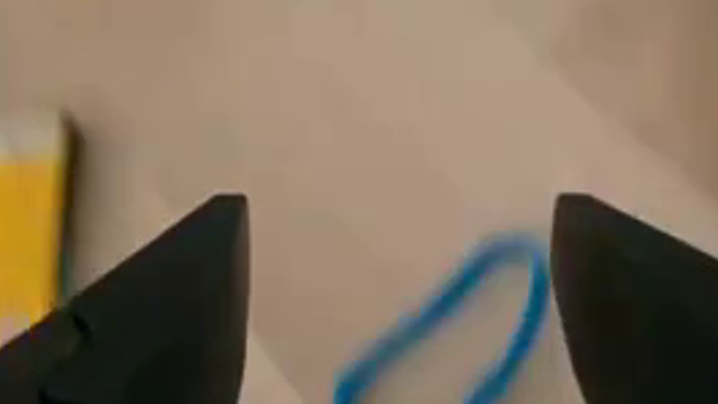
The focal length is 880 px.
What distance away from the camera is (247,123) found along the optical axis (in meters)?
0.22

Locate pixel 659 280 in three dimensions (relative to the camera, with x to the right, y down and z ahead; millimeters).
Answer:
(28, 7, 84)

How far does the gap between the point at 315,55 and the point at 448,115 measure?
4.0 centimetres

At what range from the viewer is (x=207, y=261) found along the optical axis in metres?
0.08

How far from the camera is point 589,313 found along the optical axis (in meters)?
0.10

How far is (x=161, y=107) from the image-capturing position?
0.770 ft

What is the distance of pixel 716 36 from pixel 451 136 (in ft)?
0.20

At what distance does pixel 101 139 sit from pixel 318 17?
68 millimetres

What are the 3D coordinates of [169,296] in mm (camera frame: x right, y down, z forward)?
(-16, 8, 77)

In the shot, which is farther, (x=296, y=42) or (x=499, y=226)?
(x=296, y=42)

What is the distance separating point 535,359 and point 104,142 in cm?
12.6

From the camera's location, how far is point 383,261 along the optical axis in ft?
0.67

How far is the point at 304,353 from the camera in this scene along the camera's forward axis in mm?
204

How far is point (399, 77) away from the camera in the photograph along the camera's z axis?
0.21m

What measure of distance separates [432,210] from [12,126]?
122 mm

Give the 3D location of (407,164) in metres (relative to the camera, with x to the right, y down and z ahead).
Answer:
(0.011, -0.009, 0.207)

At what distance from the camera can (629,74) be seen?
0.20m

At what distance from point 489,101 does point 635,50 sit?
34 mm

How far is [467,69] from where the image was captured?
20.8 centimetres
